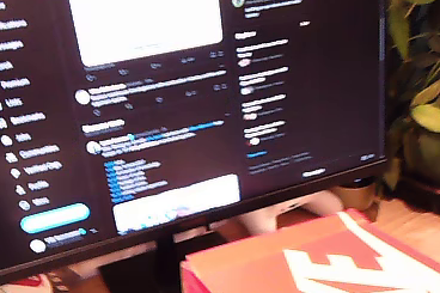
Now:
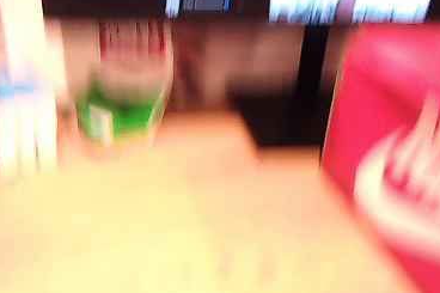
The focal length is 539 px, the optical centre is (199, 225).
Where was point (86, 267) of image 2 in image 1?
out of view
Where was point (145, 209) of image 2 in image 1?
out of view
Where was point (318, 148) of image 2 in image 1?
out of view
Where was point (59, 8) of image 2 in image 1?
out of view
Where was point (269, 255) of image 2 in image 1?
out of view
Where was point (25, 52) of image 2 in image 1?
out of view
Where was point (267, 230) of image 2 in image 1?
out of view
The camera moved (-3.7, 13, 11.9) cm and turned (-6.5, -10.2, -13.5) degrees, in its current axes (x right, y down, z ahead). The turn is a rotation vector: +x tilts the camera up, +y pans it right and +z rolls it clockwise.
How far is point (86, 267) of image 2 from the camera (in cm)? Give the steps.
In image 1: out of view, so can't triangulate
Depth ≈ 36.6 cm
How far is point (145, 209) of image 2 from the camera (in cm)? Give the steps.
In image 1: out of view, so can't triangulate
Depth ≈ 42.8 cm
